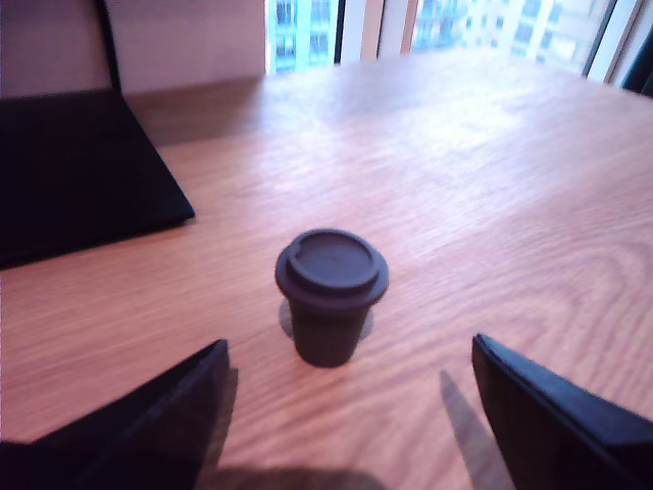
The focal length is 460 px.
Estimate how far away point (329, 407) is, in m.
0.15
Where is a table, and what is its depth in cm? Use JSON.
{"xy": [491, 175], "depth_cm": 29.4}
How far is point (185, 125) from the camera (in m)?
0.32
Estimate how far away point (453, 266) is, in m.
0.21
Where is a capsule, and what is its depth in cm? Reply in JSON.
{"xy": [332, 296], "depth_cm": 13.7}
